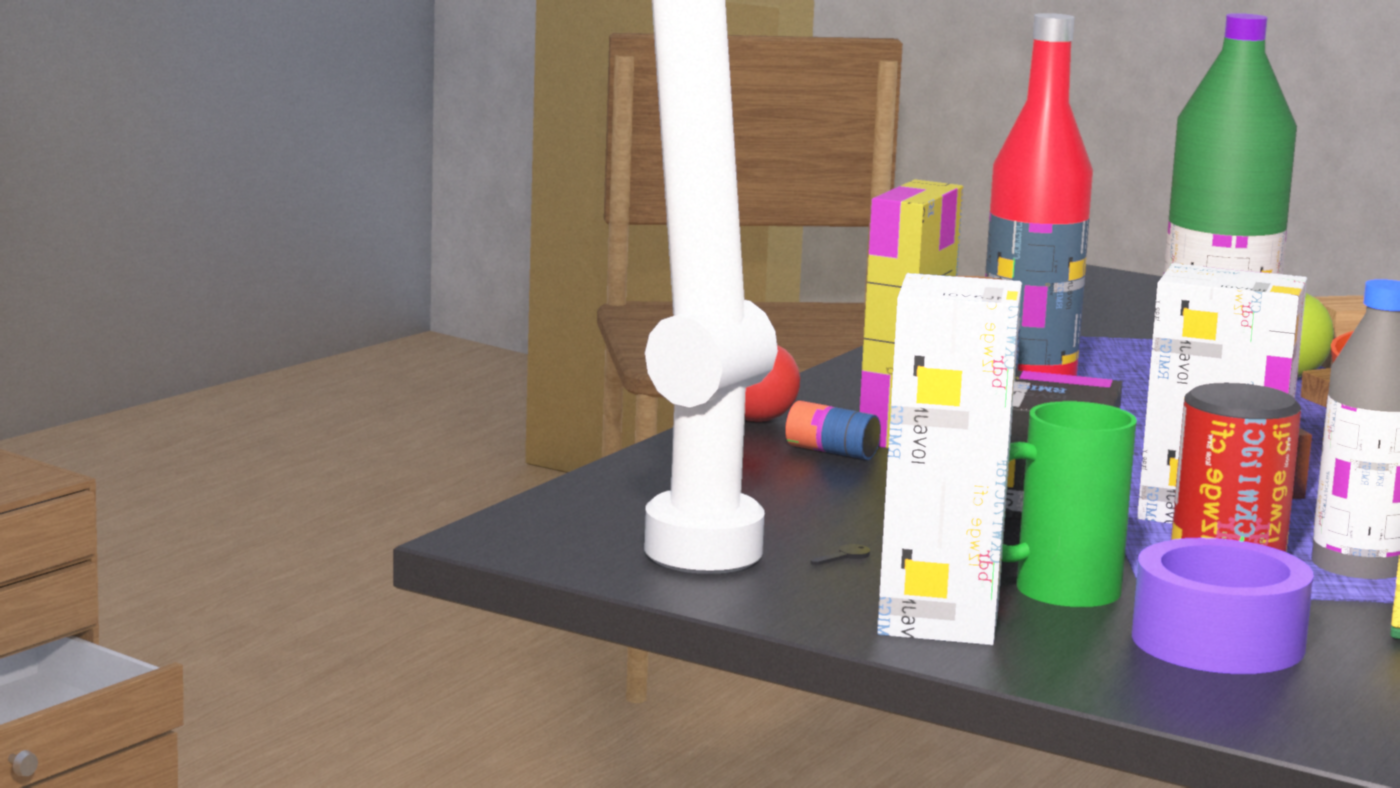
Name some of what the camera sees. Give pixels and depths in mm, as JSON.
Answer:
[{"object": "mug", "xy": [1074, 503], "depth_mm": 1653}, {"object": "bottle", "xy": [1044, 207], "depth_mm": 2034}]

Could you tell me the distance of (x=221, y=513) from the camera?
438.4cm

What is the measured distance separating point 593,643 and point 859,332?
1.923ft

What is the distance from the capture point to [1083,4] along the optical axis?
4.52 m

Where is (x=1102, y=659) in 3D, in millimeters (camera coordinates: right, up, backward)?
(235, -155, -1585)

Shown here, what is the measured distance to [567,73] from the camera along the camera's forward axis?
176.72 inches

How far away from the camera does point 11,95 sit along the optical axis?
4594 mm

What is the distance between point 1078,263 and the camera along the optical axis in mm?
2059

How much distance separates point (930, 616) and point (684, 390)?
212 millimetres

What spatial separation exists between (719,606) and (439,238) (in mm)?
3926

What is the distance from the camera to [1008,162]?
204.3 cm

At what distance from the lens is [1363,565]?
68.38 inches

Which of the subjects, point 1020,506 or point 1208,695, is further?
point 1020,506

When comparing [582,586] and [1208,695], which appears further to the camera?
[582,586]

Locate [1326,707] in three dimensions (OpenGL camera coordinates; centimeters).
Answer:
(35.2, -17.6, -152.6)

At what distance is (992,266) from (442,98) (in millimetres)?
3475

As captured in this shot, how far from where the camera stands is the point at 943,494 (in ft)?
5.18

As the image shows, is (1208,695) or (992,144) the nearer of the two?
(1208,695)
